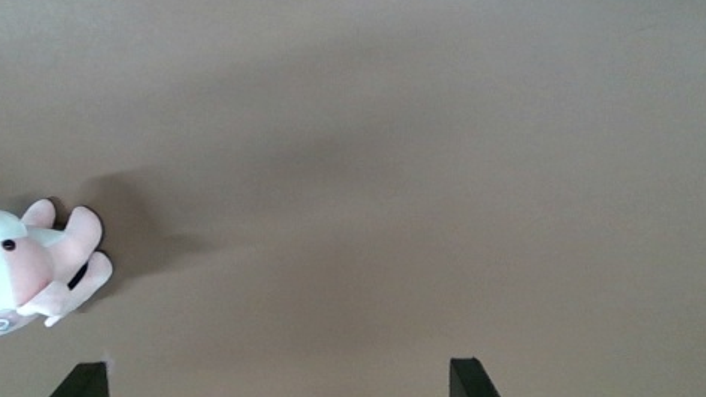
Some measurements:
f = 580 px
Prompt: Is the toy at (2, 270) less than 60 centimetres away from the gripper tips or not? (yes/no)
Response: yes

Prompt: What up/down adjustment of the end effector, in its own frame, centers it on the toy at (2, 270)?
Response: 7.7 centimetres down

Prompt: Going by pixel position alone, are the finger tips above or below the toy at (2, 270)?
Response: below

